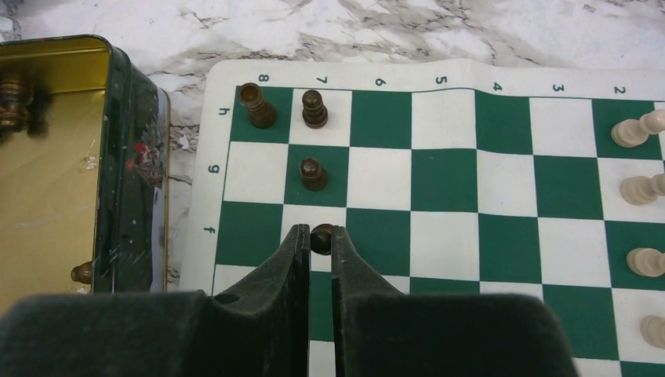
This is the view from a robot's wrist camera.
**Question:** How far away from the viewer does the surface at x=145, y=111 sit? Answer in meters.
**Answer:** 0.187

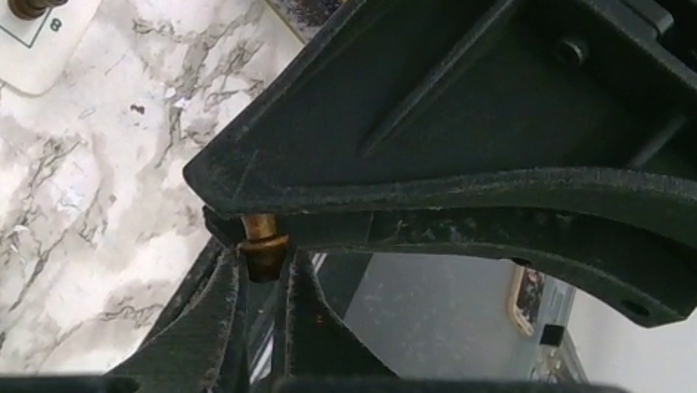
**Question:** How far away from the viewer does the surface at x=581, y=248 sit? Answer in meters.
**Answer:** 0.160

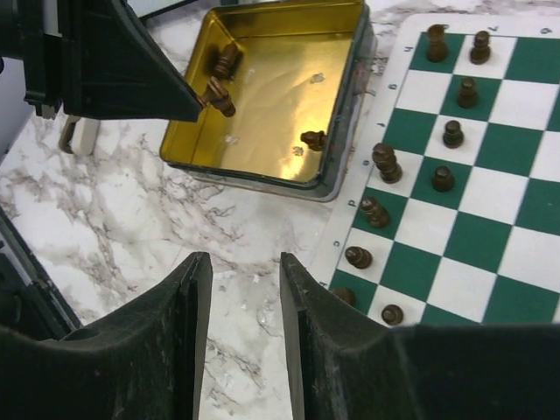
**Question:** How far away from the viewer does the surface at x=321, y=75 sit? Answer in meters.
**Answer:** 0.374

